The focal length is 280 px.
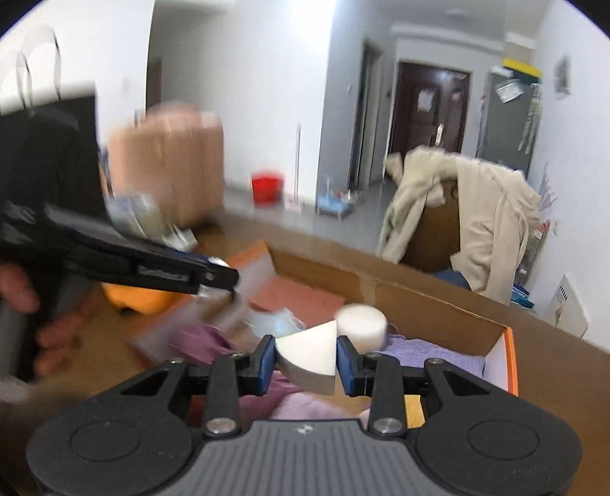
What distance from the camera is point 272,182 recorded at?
9.282ft

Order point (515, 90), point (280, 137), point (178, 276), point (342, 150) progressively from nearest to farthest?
1. point (178, 276)
2. point (515, 90)
3. point (280, 137)
4. point (342, 150)

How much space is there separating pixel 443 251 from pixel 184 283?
3.049 ft

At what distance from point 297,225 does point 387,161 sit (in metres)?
1.63

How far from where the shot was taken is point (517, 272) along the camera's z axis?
1.51m

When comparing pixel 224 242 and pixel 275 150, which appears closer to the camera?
pixel 224 242

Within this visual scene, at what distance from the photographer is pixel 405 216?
0.91m

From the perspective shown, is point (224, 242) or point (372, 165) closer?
point (224, 242)

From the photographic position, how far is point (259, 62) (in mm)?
2346

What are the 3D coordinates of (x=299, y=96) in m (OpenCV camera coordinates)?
(-0.069, -1.725, 2.352)

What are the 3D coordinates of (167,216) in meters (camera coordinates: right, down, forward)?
(-0.269, -0.113, 0.495)

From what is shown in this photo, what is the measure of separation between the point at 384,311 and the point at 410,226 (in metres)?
0.66

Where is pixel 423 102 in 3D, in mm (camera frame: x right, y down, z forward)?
(1805, -2671, 3519)

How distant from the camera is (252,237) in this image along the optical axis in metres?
0.56

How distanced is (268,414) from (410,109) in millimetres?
4712

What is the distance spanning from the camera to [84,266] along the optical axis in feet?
0.36

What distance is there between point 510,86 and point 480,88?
176.2 cm

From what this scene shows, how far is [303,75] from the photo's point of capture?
2220 mm

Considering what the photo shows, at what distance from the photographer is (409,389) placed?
0.09 metres

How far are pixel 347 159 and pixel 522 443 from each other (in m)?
3.47

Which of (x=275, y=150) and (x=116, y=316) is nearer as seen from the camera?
(x=116, y=316)

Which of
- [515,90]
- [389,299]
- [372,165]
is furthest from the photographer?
[372,165]

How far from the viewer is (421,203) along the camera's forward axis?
0.88 metres
